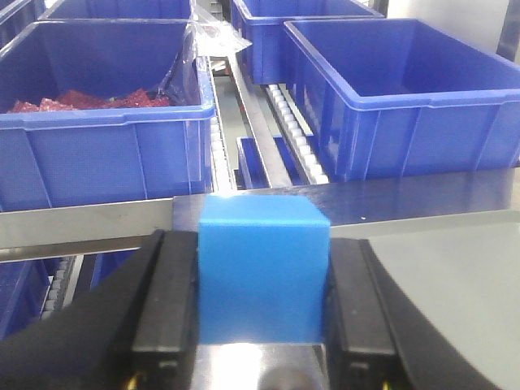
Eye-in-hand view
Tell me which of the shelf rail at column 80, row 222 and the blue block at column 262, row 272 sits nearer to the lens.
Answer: the blue block
